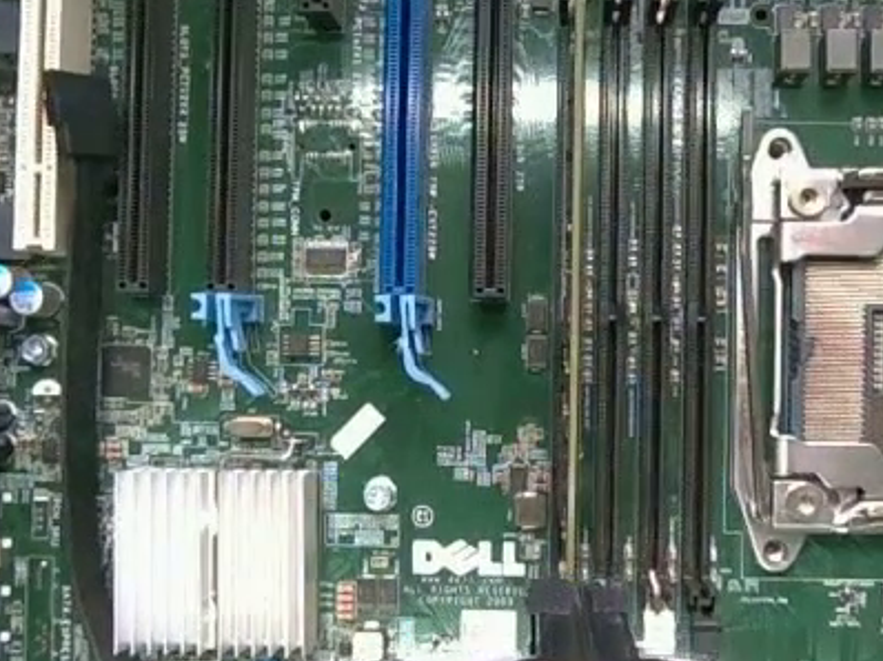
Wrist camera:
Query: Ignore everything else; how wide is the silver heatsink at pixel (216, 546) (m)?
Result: 0.045 meters
